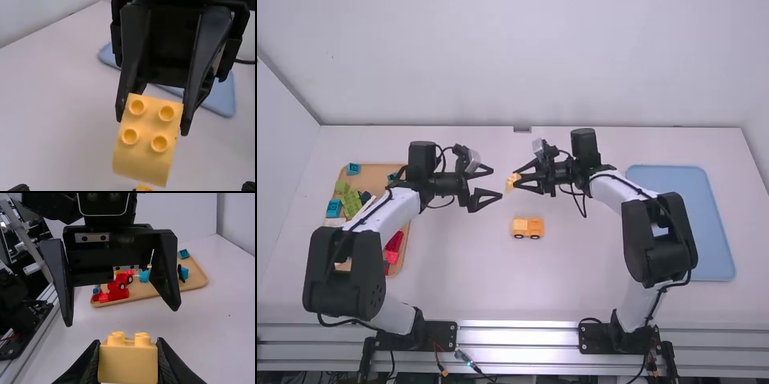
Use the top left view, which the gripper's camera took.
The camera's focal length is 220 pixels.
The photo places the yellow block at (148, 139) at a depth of one hundred thirteen millimetres.
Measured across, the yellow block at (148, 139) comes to thirty millimetres.
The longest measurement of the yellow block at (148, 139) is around forty-six millimetres.
